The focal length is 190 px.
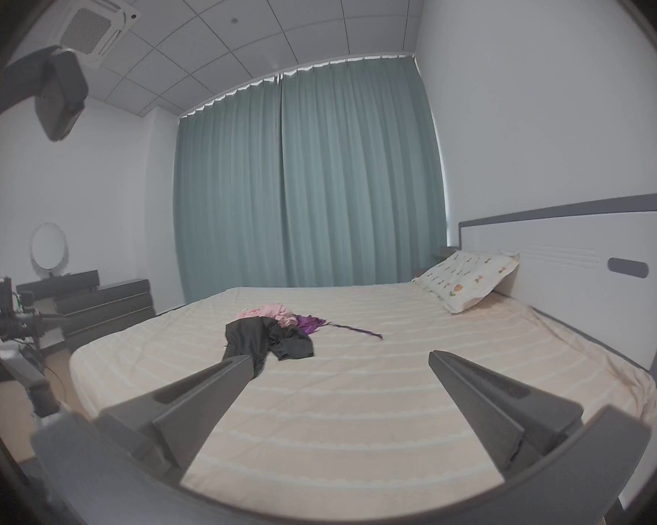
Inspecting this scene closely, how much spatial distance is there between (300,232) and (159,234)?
76.25 inches

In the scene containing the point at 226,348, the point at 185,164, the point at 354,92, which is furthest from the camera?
the point at 185,164

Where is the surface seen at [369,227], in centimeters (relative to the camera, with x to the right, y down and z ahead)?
(39.0, -32.7, 177.5)

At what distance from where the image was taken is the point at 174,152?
83.36 inches

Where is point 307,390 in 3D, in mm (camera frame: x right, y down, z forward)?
(-54, 323, 435)

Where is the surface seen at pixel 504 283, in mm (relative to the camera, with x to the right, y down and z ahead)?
(924, 115, 785)

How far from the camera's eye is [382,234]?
1761mm

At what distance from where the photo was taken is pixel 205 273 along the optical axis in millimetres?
2212

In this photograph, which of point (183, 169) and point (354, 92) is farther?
point (183, 169)

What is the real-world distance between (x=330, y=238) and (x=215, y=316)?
4.004 ft

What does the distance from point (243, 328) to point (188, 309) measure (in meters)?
0.802

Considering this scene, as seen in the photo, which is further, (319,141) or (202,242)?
(202,242)

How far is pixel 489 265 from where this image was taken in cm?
77.4

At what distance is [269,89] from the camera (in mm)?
1783

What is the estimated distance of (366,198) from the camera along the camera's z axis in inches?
68.75

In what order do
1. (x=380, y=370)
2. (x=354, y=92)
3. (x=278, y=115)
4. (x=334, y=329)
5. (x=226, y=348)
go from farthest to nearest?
(x=278, y=115)
(x=354, y=92)
(x=334, y=329)
(x=226, y=348)
(x=380, y=370)

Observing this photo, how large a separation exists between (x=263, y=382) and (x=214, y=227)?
215.4 cm

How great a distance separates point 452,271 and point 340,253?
1.041 m

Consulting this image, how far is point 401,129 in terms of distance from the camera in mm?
1590

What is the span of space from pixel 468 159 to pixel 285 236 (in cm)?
174.3

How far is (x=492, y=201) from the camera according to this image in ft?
2.869

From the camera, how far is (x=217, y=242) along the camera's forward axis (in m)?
2.119

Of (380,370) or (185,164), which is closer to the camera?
(380,370)
